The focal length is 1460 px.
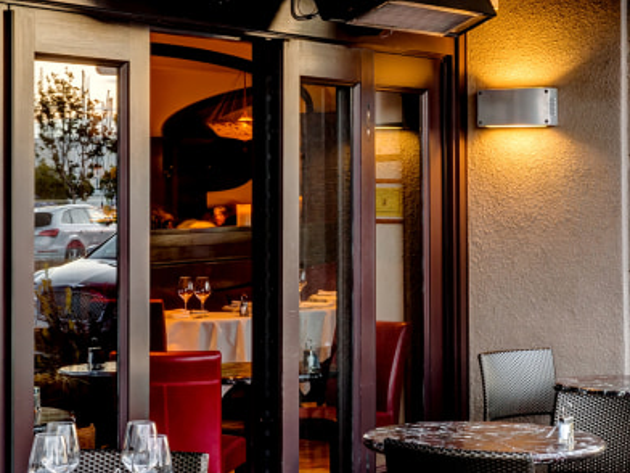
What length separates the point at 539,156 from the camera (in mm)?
7902

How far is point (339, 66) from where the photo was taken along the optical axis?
7100 mm

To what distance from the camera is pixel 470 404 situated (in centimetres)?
808

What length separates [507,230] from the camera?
8.04 metres

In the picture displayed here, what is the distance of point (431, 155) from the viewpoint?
796 cm

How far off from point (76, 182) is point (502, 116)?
2775 millimetres

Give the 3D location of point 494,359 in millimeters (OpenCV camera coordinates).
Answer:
(898, 619, 7331)

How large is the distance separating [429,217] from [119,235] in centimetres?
242

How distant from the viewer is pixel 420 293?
7.99m

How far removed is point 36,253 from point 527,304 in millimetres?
3258

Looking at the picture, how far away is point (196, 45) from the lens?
339 inches

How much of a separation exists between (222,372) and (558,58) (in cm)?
264

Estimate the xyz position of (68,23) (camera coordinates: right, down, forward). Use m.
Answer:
(-0.94, -0.81, 5.67)

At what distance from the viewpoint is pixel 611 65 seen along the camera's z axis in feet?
25.2

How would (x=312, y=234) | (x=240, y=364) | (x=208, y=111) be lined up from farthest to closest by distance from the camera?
(x=208, y=111)
(x=240, y=364)
(x=312, y=234)

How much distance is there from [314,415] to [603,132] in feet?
7.12

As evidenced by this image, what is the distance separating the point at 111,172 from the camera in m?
6.00

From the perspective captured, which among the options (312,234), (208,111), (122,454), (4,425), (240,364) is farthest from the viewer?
(208,111)

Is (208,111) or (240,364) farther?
(208,111)

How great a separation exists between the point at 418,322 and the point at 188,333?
1.75 meters

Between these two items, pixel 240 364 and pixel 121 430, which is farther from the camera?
pixel 240 364

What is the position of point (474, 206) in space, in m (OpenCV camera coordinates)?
(0.89, -0.16, 8.10)

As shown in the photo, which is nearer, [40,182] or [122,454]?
[122,454]
